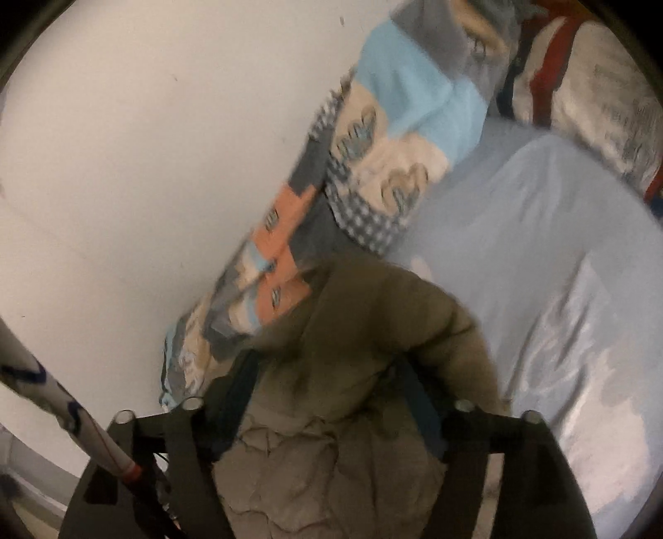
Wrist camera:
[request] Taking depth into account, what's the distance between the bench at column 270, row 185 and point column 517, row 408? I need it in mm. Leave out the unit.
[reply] not in the image
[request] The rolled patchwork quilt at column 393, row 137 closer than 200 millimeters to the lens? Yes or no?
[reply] no
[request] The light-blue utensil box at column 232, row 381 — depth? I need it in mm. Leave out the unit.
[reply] no light-blue utensil box in view
